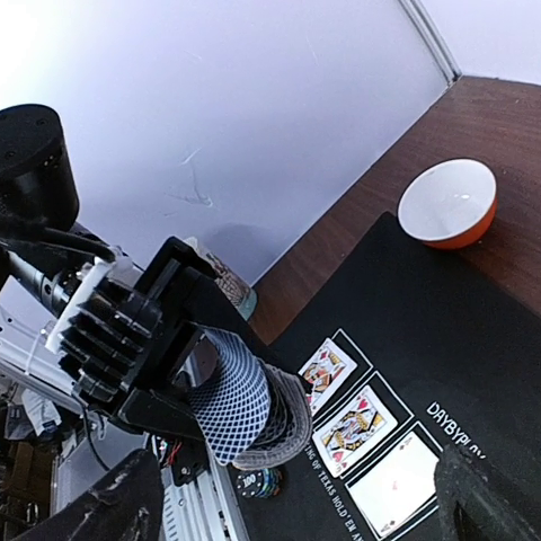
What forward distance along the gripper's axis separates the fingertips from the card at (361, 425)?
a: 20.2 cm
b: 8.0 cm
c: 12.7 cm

a

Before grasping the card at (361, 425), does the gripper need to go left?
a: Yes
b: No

b

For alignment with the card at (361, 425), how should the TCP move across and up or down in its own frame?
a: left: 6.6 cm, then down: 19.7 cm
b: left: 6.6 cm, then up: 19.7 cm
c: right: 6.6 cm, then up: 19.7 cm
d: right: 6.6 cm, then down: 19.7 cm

d

